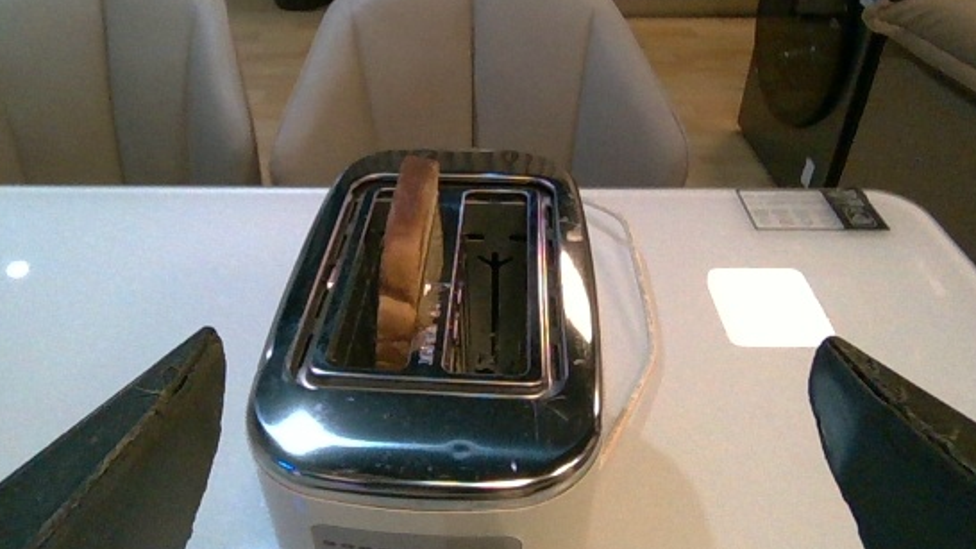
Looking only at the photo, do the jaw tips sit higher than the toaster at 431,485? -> yes
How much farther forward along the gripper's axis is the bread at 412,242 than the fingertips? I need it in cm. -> approx. 20.8 cm
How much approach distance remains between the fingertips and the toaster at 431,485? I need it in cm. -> approx. 10.0 cm
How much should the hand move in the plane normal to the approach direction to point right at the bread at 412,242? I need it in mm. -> left: 30 mm / down: 119 mm
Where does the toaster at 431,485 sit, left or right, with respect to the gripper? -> left
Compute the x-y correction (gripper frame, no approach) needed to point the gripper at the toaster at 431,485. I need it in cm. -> left: 1.8 cm / down: 15.7 cm
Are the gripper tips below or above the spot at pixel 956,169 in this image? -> below
